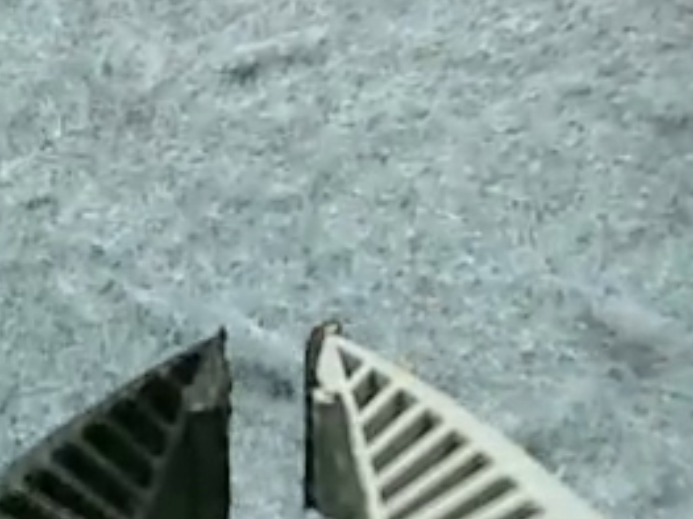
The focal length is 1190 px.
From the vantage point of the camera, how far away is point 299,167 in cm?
17.5

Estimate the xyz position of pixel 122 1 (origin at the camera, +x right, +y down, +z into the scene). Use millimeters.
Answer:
(-37, -43, 192)

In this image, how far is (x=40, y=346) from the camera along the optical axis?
180 mm

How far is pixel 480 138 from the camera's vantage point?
169mm

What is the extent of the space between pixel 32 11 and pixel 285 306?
71mm

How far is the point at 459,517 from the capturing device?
97mm

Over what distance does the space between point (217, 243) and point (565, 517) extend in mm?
91

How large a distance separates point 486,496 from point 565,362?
6.1 cm

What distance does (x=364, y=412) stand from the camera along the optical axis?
111 mm

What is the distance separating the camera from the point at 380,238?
169 millimetres

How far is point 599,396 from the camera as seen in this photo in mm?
155

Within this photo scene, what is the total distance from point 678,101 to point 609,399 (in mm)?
41

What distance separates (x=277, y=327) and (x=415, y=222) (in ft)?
0.081

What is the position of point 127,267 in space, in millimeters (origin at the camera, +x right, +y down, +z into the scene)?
(-33, 1, 180)

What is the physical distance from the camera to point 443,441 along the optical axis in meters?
0.107

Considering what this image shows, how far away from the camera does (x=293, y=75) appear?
18.0 cm

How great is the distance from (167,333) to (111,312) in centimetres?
1.0

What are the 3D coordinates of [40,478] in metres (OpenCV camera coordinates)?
(-0.027, 0.019, 0.105)
